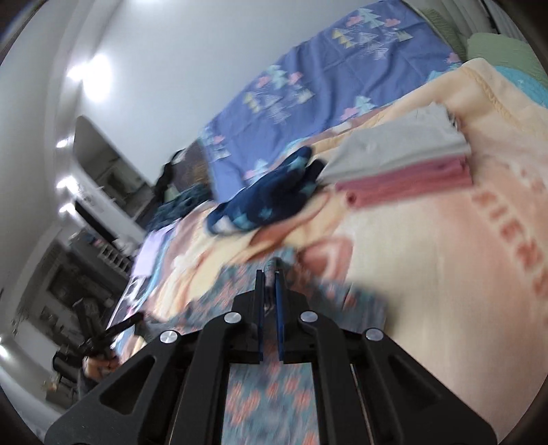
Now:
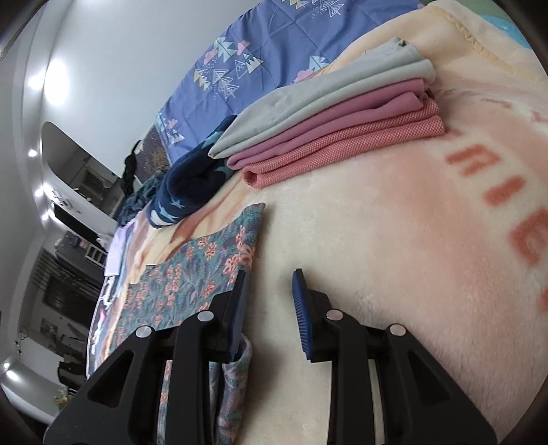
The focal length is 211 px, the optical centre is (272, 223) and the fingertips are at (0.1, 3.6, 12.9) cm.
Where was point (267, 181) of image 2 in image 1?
[365, 205]
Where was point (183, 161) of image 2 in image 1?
[278, 176]
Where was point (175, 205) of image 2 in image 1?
[263, 213]
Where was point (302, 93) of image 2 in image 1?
[388, 146]
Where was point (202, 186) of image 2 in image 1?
[292, 200]
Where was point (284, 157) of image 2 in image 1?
[380, 190]
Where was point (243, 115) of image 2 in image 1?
[341, 152]
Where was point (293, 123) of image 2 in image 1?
[392, 170]
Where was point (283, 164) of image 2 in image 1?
[379, 194]
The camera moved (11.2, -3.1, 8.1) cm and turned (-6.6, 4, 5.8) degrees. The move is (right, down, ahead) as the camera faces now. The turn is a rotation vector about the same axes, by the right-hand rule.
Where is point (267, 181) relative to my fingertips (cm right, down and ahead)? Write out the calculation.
Same point in image 1: (365, 205)
Lens distortion: too large to triangulate
Estimated depth ~ 19.8 cm
Right of the camera = (x - centre x) * depth / focal length = (267 - 272) * 19.8 / 211 = -0.5 cm
Down from the camera = (y - centre y) * depth / focal length = (181 - 223) * 19.8 / 211 = -3.9 cm
Offset = (right, down, depth) - fingertips = (-0.5, -3.9, 19.8) - (0.1, 3.6, 12.9) = (-0.6, -7.5, 6.9) cm
If I closed now, would that point be between the fingertips? no
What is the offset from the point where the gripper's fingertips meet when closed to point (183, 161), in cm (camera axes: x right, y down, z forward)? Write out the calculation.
Same point in image 1: (278, 176)
Lens distortion: too large to triangulate
Estimated depth ~ 31.0 cm
Right of the camera ~ -14.4 cm
Down from the camera ~ -10.0 cm
Offset = (right, down, depth) - fingertips = (-14.4, -10.0, 31.0) - (0.1, 3.6, 12.9) = (-14.5, -13.6, 18.1) cm
If I closed now, would that point be between the fingertips? no
